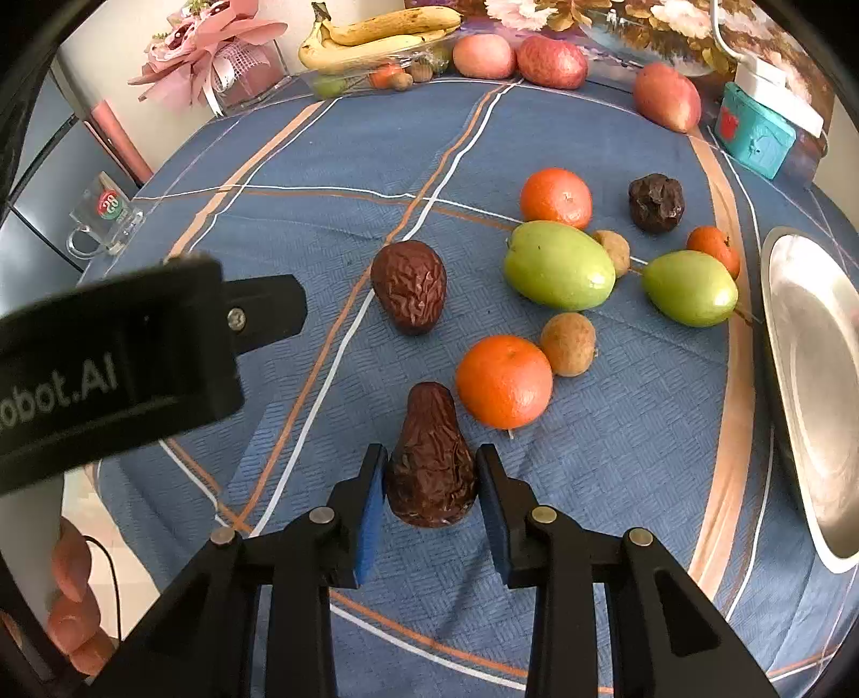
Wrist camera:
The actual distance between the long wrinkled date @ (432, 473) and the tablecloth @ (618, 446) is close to 3 in.
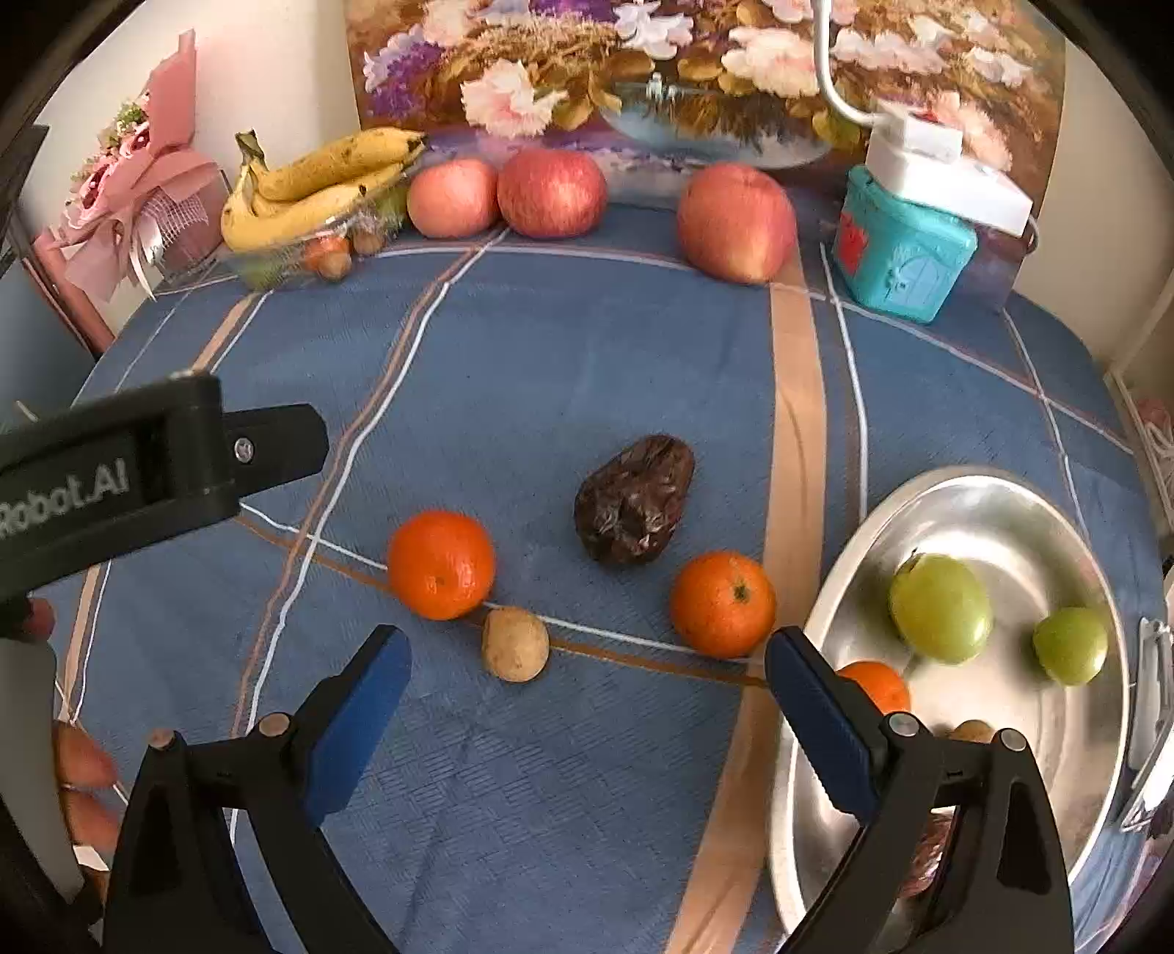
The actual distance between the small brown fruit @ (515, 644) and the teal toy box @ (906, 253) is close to 11 in.
